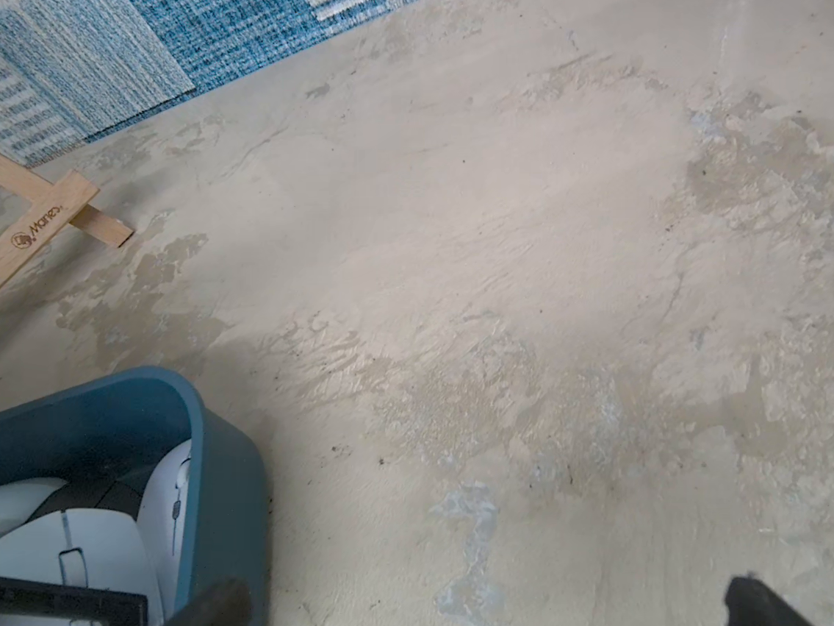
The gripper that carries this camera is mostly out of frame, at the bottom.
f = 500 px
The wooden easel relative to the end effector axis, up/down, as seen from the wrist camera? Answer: up: 0.9 centimeters
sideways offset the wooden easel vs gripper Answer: left: 30.2 centimeters
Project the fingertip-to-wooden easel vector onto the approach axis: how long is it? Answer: 28.3 centimeters
